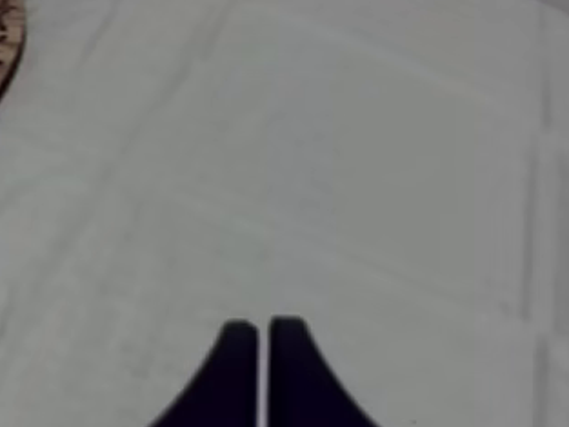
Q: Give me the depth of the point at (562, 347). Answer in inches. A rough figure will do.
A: about 13 inches
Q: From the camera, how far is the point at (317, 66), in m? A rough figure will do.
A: about 0.44 metres
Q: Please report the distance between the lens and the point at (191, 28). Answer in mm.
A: about 442 millimetres
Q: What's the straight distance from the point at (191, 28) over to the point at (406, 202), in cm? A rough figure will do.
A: about 18 centimetres
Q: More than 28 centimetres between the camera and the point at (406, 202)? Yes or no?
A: yes
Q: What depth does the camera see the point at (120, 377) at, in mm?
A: about 279 millimetres
